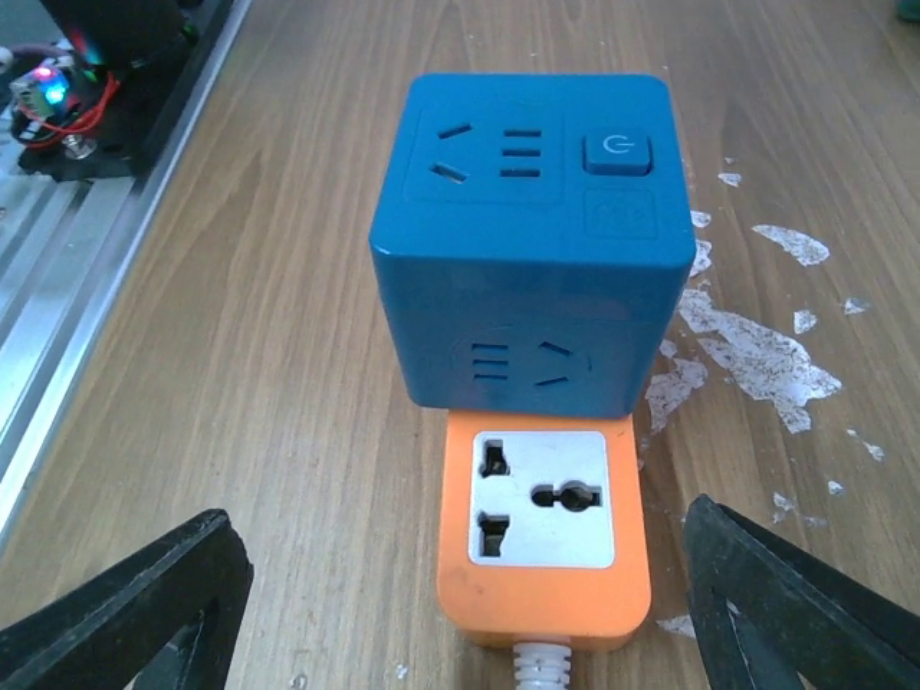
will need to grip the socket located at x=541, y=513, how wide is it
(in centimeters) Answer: 3.4
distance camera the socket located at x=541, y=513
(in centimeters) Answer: 13.5
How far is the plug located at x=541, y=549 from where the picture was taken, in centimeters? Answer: 13.0
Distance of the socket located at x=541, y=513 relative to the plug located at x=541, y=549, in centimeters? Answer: 0.8
